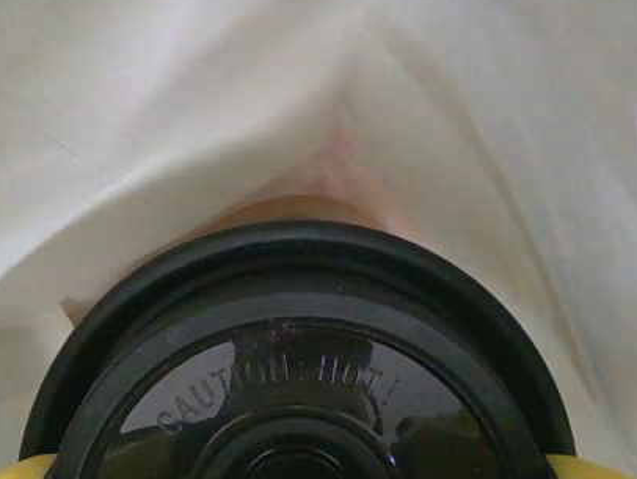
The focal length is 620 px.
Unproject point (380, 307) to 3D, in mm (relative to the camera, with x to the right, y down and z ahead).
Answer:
(8, 9, 81)

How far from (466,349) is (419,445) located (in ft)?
0.05

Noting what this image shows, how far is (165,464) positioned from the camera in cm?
7.8

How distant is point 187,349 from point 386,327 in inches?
1.03

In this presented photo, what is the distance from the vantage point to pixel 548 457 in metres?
0.09

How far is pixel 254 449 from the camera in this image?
79 millimetres

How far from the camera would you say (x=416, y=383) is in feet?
0.27

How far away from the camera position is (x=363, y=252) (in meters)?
0.09

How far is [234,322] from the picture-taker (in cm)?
8.0

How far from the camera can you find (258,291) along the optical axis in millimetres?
82

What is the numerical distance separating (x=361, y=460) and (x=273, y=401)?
14 millimetres

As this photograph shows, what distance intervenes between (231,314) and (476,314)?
0.131ft

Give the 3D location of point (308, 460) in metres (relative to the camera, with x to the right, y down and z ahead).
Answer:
(-0.001, 0.029, 0.079)

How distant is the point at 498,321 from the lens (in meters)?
0.10

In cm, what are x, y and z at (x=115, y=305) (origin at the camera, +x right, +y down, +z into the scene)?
(-3.1, 1.0, 9.2)

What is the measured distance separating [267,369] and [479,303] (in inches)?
1.43

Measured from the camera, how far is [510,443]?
82 millimetres
